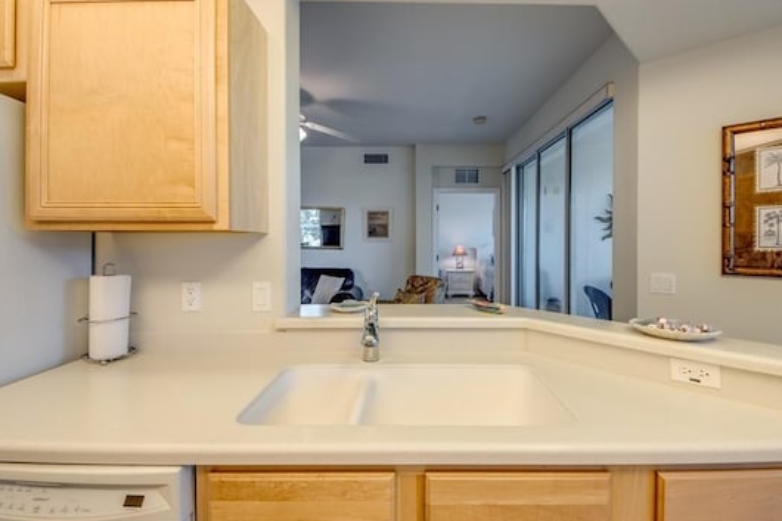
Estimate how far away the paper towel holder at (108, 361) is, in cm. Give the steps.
Edge pixels: (81, 359), (138, 349)
True size ≈ 21.6 cm
Size in the image = √((138 − 81)² + (359 − 349)²) = 58 px
Focal length ≈ 370 px
Depth = focal length × true size ÷ size in the image = 370 × 21.6 ÷ 58 = 137.8 cm
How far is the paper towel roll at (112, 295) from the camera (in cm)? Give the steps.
Edge pixels: (109, 275), (109, 321)
True size ≈ 16.6 cm
Size in the image = 321 − 275 = 46 px
Depth = focal length × true size ÷ size in the image = 370 × 16.6 ÷ 46 = 133.5 cm
